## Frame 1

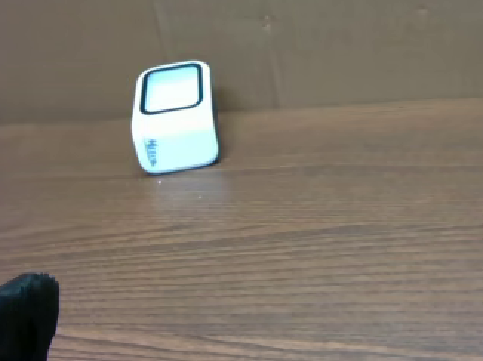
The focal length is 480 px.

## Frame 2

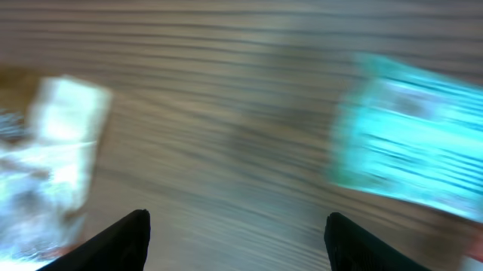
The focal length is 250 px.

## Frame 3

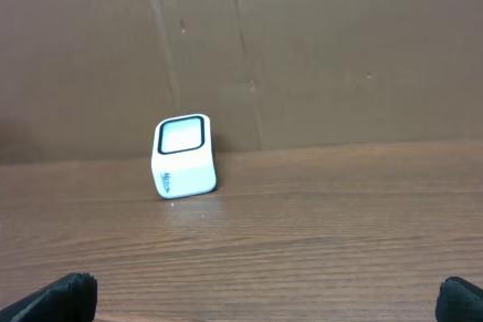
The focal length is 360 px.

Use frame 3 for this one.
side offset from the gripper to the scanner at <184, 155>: 12.3 centimetres left
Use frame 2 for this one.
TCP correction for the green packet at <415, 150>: 9.5 centimetres right, 0.8 centimetres up
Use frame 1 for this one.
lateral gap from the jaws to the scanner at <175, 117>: 12.3 centimetres left
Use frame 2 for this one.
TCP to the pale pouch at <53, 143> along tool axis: 9.5 centimetres
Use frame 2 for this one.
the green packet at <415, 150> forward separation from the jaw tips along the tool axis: 4.5 centimetres
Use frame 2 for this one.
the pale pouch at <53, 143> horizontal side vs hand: left
